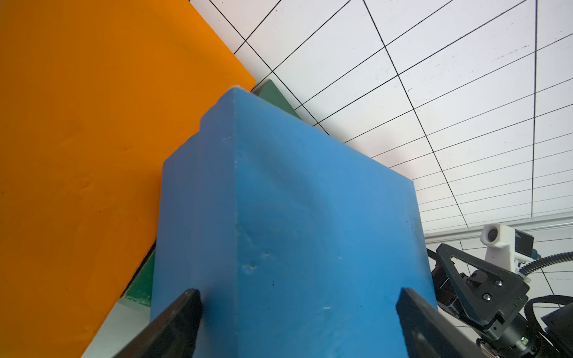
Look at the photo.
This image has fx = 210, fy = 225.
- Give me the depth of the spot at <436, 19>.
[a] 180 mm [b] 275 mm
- b
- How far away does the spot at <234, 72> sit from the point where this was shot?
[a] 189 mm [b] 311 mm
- b
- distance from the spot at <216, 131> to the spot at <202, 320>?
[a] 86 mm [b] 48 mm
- a
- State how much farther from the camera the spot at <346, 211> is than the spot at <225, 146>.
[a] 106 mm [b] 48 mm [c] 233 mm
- b
